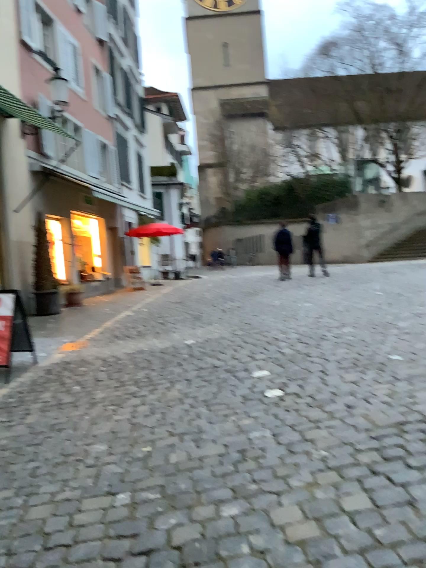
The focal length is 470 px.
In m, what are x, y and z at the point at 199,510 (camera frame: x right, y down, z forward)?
(-0.06, 1.14, 2.30)

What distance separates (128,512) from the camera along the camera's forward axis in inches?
93.5

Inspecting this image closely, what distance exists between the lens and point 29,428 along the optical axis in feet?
12.1

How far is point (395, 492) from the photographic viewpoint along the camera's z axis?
2.22 meters

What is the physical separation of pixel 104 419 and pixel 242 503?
5.58 ft

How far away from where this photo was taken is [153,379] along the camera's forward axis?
453 cm

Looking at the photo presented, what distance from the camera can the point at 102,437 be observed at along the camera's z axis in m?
3.35

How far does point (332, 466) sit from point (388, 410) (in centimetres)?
80

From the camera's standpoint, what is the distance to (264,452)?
278 cm

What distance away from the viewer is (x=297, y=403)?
3.44 m

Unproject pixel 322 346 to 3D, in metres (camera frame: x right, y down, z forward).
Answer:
(1.14, 0.71, 4.86)

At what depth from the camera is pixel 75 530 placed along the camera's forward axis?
229 cm

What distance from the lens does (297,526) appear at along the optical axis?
207 centimetres

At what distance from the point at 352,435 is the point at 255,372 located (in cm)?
153

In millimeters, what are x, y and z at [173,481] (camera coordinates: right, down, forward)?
(-217, 1132, 2611)
